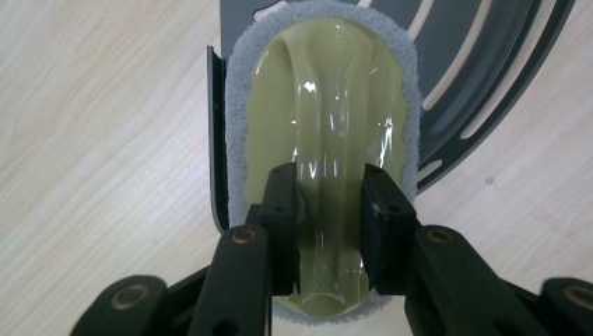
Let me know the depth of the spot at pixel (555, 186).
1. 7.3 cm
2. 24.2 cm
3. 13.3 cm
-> 2
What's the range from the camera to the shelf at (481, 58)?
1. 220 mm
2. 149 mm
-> 1
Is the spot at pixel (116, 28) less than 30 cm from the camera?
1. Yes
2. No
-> 1
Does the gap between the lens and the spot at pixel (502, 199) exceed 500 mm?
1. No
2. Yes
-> 1
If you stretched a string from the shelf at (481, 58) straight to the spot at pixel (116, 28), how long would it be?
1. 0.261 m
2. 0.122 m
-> 1
